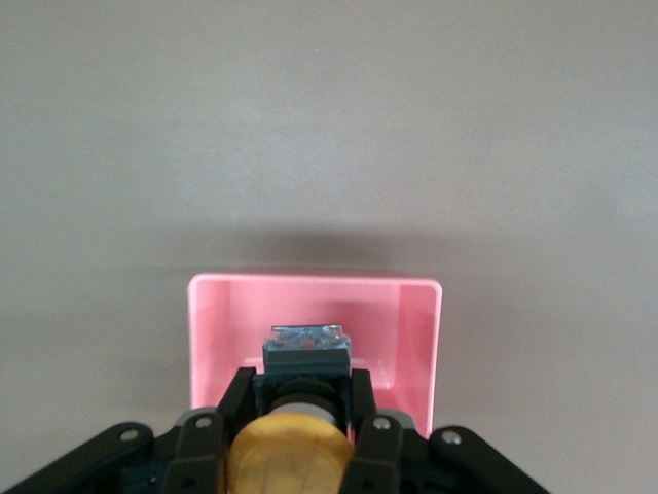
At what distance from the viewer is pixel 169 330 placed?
29.7cm

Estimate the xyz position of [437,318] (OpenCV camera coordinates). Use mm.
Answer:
(62, 41, 233)

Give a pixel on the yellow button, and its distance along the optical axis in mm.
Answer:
(287, 454), 110 mm

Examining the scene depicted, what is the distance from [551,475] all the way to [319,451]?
0.318 meters

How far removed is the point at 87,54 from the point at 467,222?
29.4 centimetres

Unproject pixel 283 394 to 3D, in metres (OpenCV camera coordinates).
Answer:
(-0.017, 0.053, 0.143)

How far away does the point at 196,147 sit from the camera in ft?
0.925

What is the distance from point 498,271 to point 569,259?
0.057 meters

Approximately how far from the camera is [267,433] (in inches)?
4.40

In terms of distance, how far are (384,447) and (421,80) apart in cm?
25.5

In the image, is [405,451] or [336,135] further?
[336,135]

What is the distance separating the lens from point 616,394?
32.4cm

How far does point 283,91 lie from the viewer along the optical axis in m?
0.281

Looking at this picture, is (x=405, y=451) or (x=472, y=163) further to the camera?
(x=472, y=163)

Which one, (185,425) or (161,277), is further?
(161,277)

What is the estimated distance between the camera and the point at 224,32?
0.274 m

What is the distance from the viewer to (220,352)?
0.883 ft

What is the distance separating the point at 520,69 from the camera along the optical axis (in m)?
0.288
